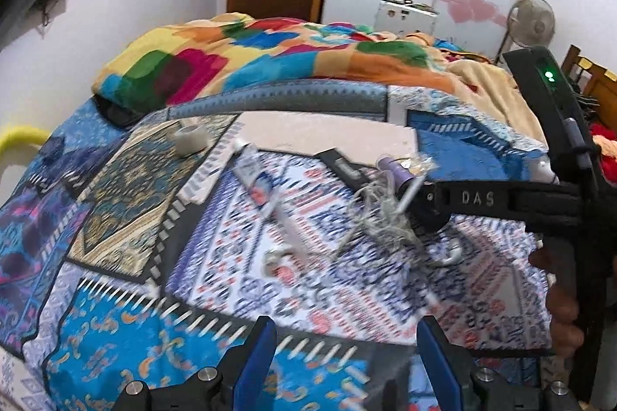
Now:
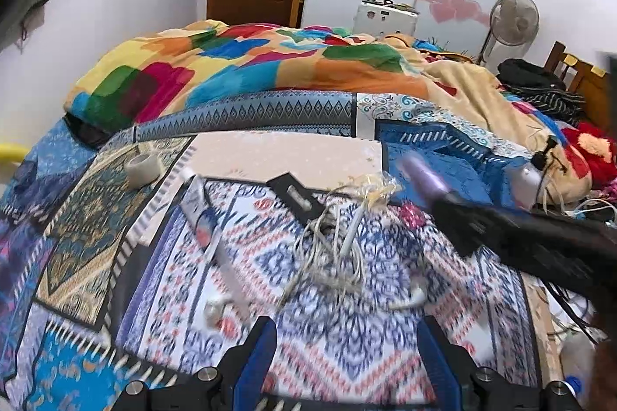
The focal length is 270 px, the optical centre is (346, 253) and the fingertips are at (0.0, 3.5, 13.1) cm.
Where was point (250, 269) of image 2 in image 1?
[306, 226]
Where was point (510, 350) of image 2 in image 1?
[533, 312]
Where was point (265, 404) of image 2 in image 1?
[320, 348]
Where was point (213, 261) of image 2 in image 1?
[270, 218]
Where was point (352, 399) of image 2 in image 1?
[401, 343]
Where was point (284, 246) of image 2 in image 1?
[336, 208]
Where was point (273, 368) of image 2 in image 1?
[328, 313]
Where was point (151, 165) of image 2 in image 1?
[201, 134]
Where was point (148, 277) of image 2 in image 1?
[201, 232]
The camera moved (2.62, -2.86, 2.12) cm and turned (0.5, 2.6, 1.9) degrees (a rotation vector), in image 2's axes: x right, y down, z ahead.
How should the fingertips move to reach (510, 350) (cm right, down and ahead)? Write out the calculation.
Match in image 1: (533, 312)
Lens distortion: too large to triangulate
Depth ≈ 17.2 cm
Right of the camera ≈ 12.7 cm
Down from the camera ≈ 7.5 cm
From the fingertips = (right, down, depth) - fingertips = (12.7, 7.5, 17.2) - (0.0, 3.5, 13.1) = (12.7, 4.0, 4.1) cm
Is that point where the fingertips would close? no
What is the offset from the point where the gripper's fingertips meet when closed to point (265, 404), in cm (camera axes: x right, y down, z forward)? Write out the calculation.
Match in image 1: (320, 348)
Lens distortion: too large to triangulate
Depth ≈ 13.1 cm
Right of the camera ≈ -4.6 cm
Down from the camera ≈ 8.6 cm
From the fingertips = (right, down, depth) - fingertips = (-4.6, 8.6, 13.1) - (0.0, 3.5, 13.1) = (-4.6, 5.1, 0.0) cm
Is that point where the fingertips would close? no
